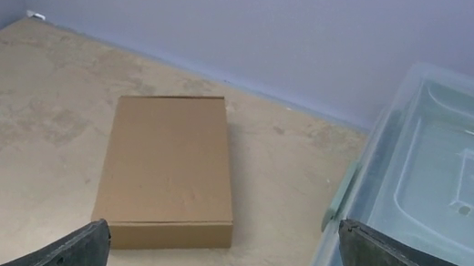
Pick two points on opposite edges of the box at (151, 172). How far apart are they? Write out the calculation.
True size ≈ 18.0 cm
Edge pixels: (102, 172), (229, 172)
Size in pixels = 229 - 102 = 127 px
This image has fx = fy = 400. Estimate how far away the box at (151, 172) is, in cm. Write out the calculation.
Depth = focal length × true size / size in pixels = 400 × 18.0 / 127 = 56.7 cm
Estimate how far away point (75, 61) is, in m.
0.84
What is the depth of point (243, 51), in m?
0.79
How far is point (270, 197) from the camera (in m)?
0.62
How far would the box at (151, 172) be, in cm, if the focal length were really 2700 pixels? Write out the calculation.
Depth = focal length × true size / size in pixels = 2700 × 18.0 / 127 = 382.7 cm
